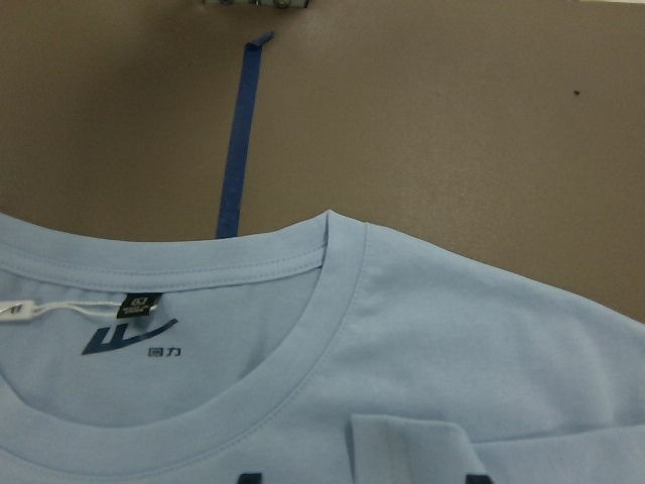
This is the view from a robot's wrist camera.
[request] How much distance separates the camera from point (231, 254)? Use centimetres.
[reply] Roughly 21.3 cm.
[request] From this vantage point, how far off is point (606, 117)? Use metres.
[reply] Roughly 0.256 m.
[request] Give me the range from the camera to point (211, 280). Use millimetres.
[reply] Roughly 207 mm.
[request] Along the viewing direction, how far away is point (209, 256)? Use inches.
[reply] Roughly 8.4 in.
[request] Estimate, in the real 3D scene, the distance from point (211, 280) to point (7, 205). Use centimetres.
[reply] Roughly 10.6 cm.
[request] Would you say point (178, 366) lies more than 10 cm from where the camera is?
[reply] Yep.
